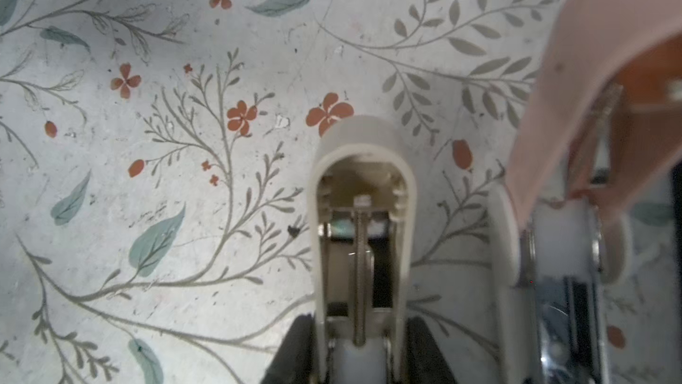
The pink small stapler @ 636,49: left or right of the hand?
Hmm, right.
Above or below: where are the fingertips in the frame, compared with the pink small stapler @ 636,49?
The fingertips appear below the pink small stapler @ 636,49 in the frame.
